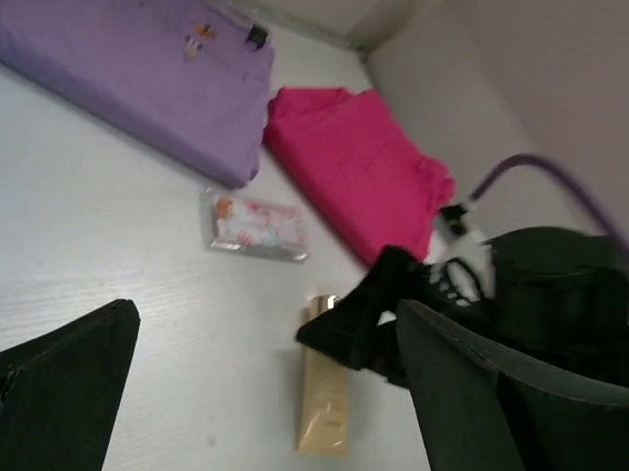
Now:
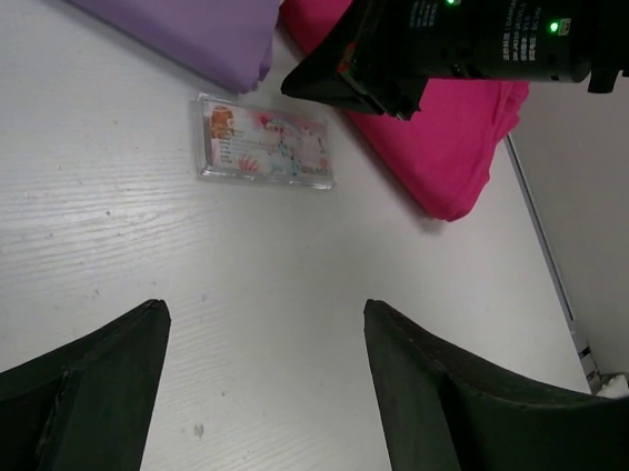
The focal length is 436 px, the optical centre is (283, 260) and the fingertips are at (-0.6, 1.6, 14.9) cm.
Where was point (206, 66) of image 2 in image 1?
[211, 167]
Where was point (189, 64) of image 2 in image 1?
[200, 168]
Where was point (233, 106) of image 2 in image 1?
[232, 197]
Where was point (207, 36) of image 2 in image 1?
[213, 148]
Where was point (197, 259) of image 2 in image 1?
[208, 307]
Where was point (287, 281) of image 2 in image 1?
[277, 327]
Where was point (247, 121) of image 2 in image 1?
[242, 208]
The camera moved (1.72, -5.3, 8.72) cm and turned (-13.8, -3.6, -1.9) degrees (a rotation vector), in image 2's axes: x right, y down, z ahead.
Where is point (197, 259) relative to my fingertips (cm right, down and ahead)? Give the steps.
Same point in image 1: (208, 307)
Lens distortion: small
Without the rotation = (208, 307) rotated by (13.8, 3.6, 1.9) degrees = (236, 199)
Parallax in y = 199 - 259 = -60 px
Pixels from centre = 199 - 260 = -61 px
Depth = (focal length × move down - pixels from centre × move ahead) / parallax = (436 × (-5.3) - (-61) × 8.72) / (-60) = (-2310.8 - (-531.92)) / (-60) = -1778.88 / (-60) = 29.6 cm
Right of the camera = (x - centre x) × depth / focal length = (197 - 283) × 29.6 / 436 = -5.8 cm
Down from the camera = (y - centre y) × depth / focal length = (259 - 260) × 29.6 / 436 = -0.1 cm
Offset = (right, down, depth) - fingertips = (-5.8, -0.1, 29.6) - (-0.6, 1.6, 14.9) = (-5.2, -1.7, 14.7) cm
Is that point where the fingertips would close? no
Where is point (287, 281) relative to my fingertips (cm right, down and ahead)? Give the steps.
Same point in image 1: (277, 327)
Lens distortion: small
Without the rotation = (277, 327) rotated by (13.8, 3.6, 1.9) degrees = (304, 222)
Parallax in y = 222 - 281 = -59 px
Pixels from centre = 222 - 260 = -38 px
Depth = (focal length × move down - pixels from centre × move ahead) / parallax = (436 × (-5.3) - (-38) × 8.72) / (-59) = (-2310.8 - (-331.36)) / (-59) = -1979.44 / (-59) = 33.5 cm
Right of the camera = (x - centre x) × depth / focal length = (287 - 283) × 33.5 / 436 = 0.3 cm
Down from the camera = (y - centre y) × depth / focal length = (281 - 260) × 33.5 / 436 = 1.6 cm
Offset = (right, down, depth) - fingertips = (0.3, 1.6, 33.5) - (-0.6, 1.6, 14.9) = (0.9, 0.0, 18.6) cm
Is that point where the fingertips would close? no
